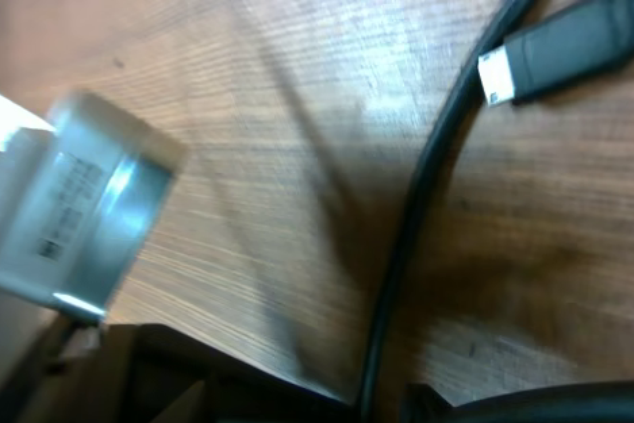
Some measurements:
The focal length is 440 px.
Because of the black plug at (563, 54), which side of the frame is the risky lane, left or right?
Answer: right
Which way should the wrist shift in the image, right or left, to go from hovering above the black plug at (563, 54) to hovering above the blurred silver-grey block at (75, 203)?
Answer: left
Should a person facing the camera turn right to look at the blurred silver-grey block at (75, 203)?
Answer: yes
